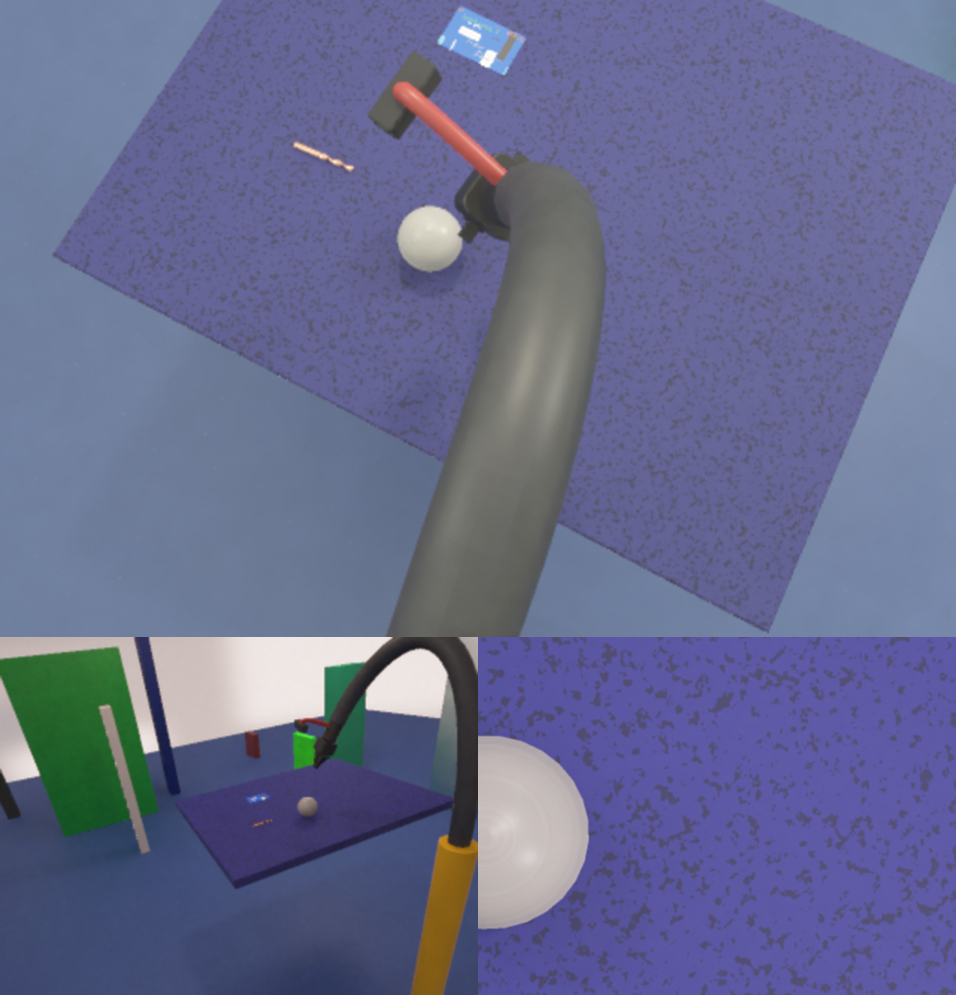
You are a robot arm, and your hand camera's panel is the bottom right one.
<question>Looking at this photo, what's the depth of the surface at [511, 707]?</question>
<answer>approx. 0.277 m</answer>
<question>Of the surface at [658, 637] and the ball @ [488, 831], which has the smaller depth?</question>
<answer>the ball @ [488, 831]</answer>
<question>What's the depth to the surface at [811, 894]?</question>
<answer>approx. 0.310 m</answer>
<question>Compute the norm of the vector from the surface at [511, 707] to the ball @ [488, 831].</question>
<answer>approx. 0.082 m</answer>
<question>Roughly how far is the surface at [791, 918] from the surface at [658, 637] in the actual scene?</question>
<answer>approx. 0.131 m</answer>
